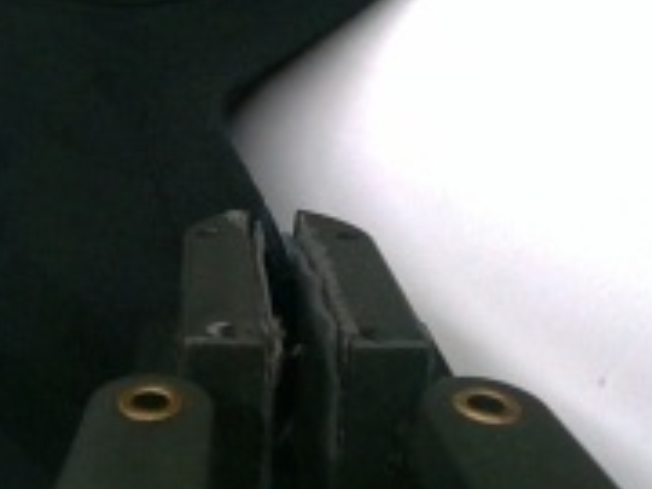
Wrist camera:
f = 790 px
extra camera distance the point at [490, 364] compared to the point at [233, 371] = 11.2 cm.
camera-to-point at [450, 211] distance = 21.3 cm.
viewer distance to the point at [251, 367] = 7.9 cm.
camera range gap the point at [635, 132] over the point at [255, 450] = 14.5 cm.
